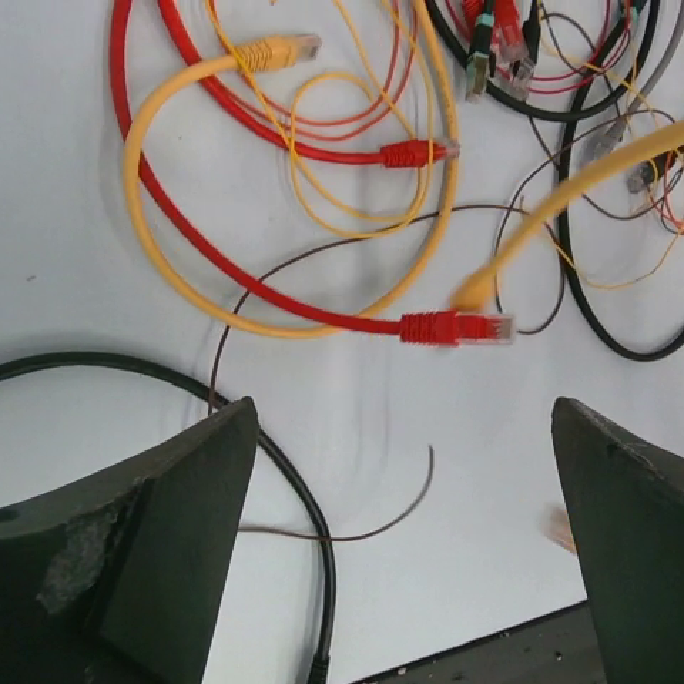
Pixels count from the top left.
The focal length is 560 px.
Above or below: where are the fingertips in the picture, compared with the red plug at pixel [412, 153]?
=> Below
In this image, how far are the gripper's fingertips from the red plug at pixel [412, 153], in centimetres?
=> ~18.2 centimeters
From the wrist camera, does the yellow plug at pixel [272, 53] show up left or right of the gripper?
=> Left
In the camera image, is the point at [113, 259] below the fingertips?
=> No
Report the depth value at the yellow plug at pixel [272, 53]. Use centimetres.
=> ~24.7 centimeters
